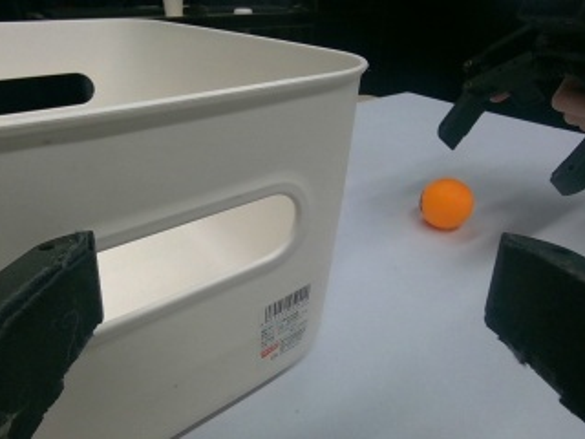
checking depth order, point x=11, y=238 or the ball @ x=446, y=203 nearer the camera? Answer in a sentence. Point x=11, y=238 is nearer the lens.
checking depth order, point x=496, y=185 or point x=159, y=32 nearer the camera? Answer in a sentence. Point x=159, y=32 is nearer the lens.
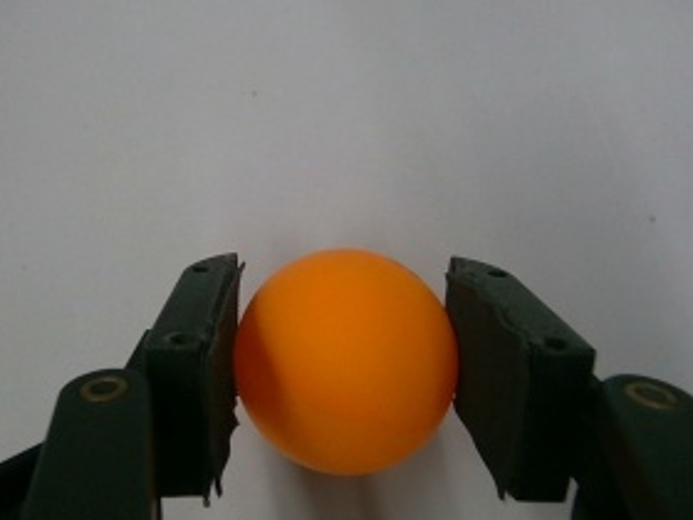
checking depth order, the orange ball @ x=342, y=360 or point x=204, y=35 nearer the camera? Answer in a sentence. The orange ball @ x=342, y=360 is nearer the lens.
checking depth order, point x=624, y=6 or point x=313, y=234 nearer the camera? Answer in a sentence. Point x=313, y=234 is nearer the lens.
